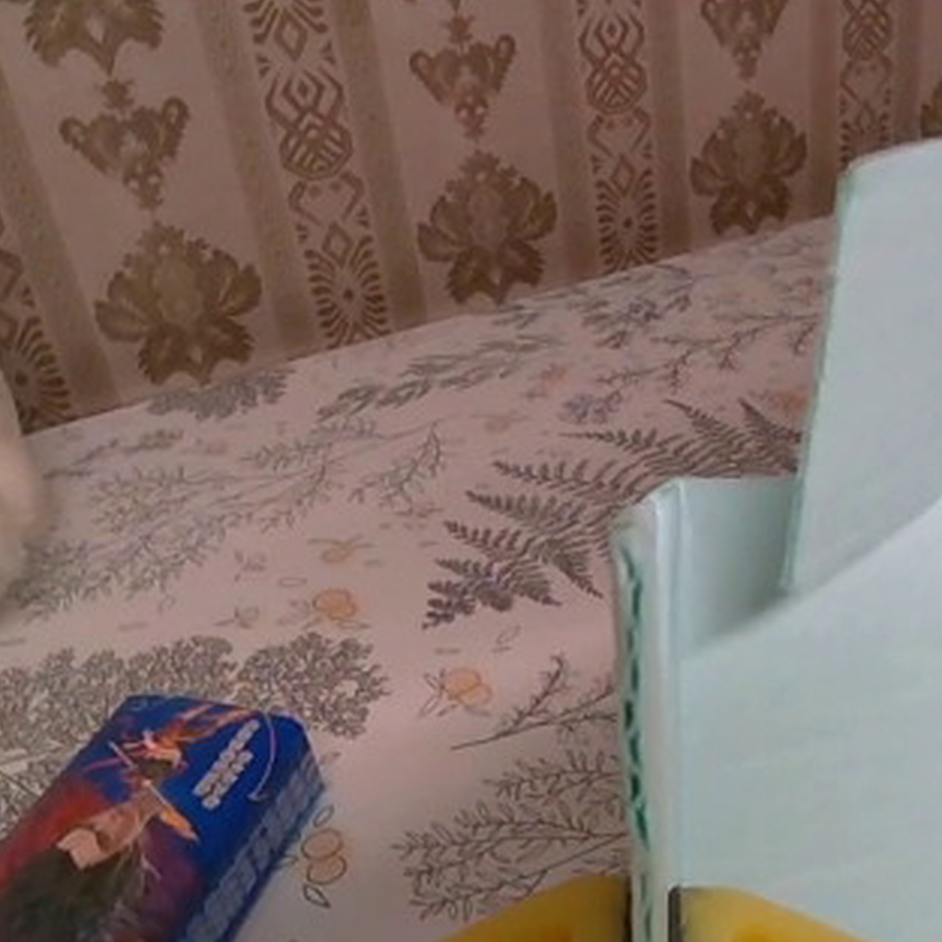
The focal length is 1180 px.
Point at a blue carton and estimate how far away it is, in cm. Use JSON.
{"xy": [88, 934], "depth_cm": 23.0}
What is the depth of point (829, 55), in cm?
58.5
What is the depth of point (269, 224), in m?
0.502
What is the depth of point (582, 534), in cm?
37.8
